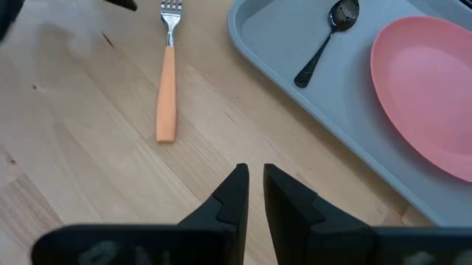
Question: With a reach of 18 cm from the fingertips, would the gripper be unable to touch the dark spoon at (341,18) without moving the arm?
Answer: yes

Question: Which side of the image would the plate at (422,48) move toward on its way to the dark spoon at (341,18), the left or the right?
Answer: left

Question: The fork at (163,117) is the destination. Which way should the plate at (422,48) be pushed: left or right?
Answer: left

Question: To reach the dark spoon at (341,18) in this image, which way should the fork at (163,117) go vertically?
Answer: up

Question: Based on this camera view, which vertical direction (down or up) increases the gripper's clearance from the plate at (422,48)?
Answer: down

